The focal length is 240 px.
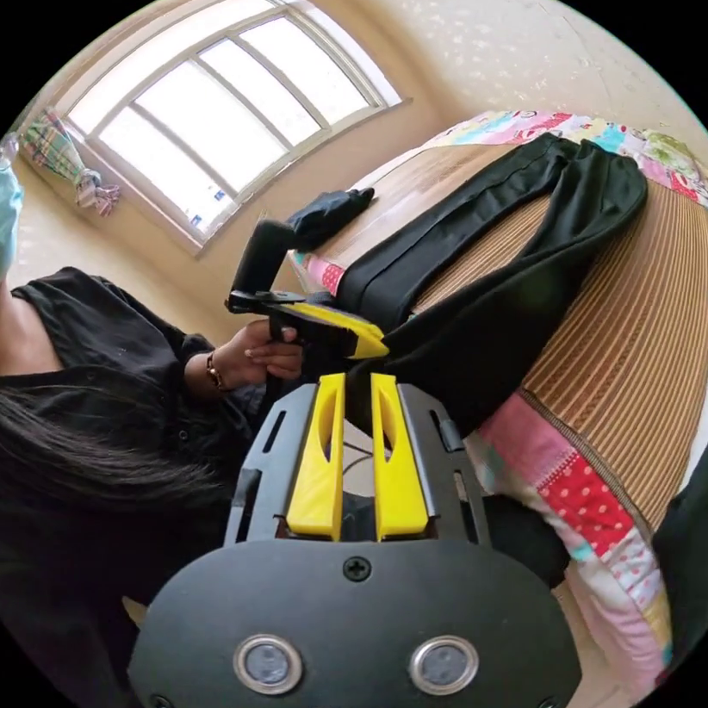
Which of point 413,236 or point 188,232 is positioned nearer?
point 413,236

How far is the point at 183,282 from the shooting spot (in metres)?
1.318

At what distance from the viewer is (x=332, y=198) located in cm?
78.7

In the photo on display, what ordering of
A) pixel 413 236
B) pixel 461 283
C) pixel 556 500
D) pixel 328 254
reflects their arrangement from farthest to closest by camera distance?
pixel 328 254 > pixel 413 236 > pixel 461 283 > pixel 556 500

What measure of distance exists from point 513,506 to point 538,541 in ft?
0.179

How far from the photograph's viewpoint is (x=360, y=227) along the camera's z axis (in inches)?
27.61

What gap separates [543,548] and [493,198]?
619 millimetres

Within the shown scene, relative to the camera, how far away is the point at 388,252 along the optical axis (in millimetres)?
495

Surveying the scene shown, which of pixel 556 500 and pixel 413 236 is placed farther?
pixel 413 236

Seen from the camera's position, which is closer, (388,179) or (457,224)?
(457,224)

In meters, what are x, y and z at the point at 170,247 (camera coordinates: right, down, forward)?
(-1.122, -0.690, 1.176)

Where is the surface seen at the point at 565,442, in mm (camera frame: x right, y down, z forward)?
(204, 78, 166)

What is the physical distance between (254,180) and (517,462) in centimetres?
180.7

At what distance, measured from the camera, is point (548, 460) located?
17.4 centimetres

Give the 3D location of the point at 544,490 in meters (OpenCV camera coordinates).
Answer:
(0.191, 0.129, 0.167)

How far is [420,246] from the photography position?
446 millimetres

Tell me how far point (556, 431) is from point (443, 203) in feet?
1.836

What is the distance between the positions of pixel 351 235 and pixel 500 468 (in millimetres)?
708

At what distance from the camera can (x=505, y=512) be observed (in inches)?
7.99

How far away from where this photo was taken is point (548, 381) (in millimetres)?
204

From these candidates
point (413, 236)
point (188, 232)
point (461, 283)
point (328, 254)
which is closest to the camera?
point (461, 283)

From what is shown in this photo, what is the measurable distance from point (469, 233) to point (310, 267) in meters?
0.515

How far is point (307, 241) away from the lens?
75.8 cm
